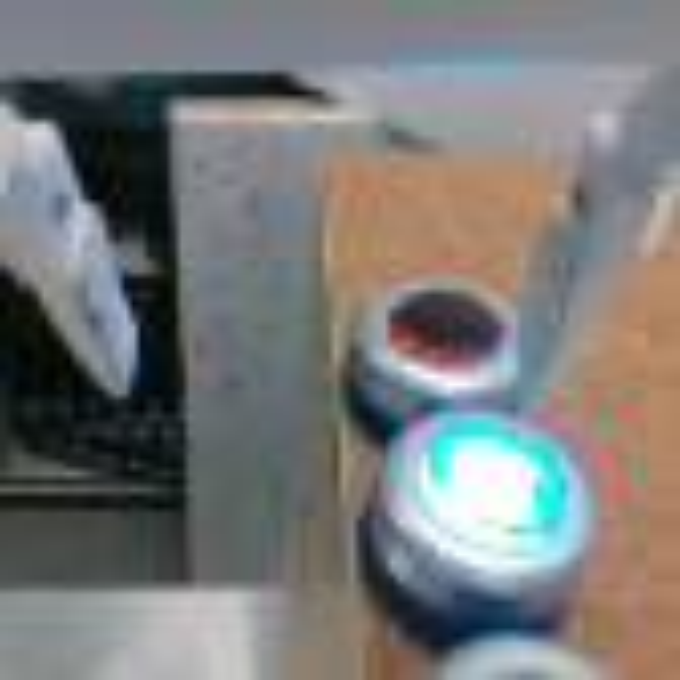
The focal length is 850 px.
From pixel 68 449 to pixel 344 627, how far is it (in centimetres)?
171.4

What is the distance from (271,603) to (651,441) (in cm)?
50.7

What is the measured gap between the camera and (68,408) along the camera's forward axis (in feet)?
6.383

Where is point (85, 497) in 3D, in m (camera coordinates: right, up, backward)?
(-0.589, -0.349, -1.912)

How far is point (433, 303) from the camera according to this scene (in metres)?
0.323

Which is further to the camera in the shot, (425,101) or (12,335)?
(12,335)

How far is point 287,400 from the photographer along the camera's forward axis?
4.696ft

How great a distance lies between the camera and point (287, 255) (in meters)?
1.272

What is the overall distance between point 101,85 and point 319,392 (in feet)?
3.406

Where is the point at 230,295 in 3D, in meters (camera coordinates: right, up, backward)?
(-0.180, 0.071, -1.301)

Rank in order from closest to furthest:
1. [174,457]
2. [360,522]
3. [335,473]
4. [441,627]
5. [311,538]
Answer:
1. [441,627]
2. [360,522]
3. [335,473]
4. [311,538]
5. [174,457]

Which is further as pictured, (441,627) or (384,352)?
(384,352)

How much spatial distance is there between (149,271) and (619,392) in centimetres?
150.6

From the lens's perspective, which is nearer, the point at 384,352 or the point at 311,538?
the point at 384,352

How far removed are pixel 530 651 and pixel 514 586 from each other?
0.019 m

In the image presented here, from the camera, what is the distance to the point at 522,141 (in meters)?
1.089

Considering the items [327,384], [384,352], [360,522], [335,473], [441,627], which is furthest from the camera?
[327,384]

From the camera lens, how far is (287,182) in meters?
1.203

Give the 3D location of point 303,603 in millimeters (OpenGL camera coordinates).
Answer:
(-28, -160, -521)

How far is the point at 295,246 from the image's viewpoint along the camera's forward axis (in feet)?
4.150

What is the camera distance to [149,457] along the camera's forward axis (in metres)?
1.893

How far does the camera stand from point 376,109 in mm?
1168

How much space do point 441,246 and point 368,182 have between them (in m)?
0.070
